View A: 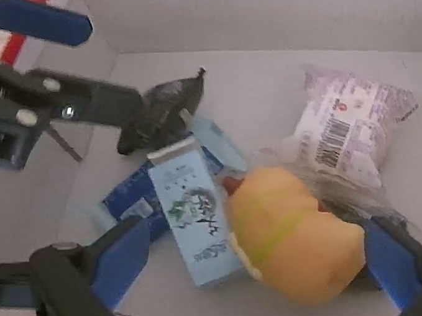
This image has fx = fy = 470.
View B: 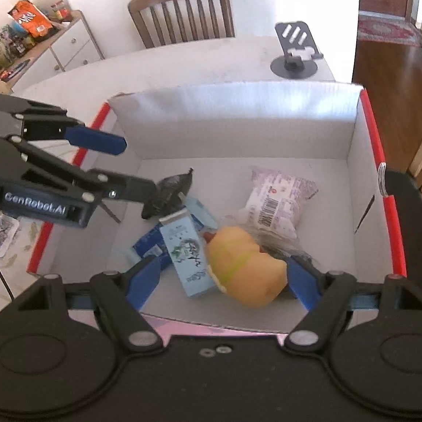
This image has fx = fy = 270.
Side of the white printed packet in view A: right.
